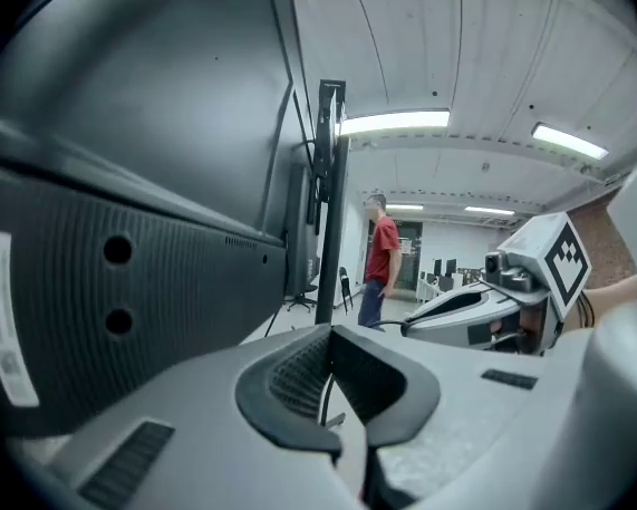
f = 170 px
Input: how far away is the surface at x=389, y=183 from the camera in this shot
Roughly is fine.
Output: approx. 332 centimetres
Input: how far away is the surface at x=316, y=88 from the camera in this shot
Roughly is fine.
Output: approx. 134 centimetres
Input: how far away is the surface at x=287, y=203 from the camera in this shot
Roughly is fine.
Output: approx. 37 centimetres
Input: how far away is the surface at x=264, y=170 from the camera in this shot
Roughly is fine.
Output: approx. 23 centimetres
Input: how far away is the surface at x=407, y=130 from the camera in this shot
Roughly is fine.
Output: approx. 171 centimetres
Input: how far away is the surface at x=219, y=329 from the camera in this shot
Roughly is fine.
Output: approx. 12 centimetres
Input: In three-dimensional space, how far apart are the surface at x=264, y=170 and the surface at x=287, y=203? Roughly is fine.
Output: approx. 13 centimetres
